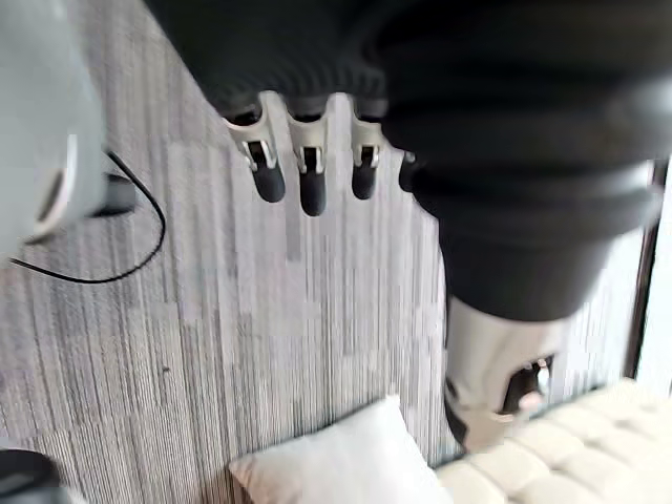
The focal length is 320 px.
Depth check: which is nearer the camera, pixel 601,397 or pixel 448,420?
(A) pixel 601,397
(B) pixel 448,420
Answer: B
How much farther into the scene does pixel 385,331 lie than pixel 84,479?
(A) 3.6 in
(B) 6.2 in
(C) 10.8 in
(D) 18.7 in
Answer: C
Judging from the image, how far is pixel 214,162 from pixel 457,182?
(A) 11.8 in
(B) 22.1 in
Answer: B
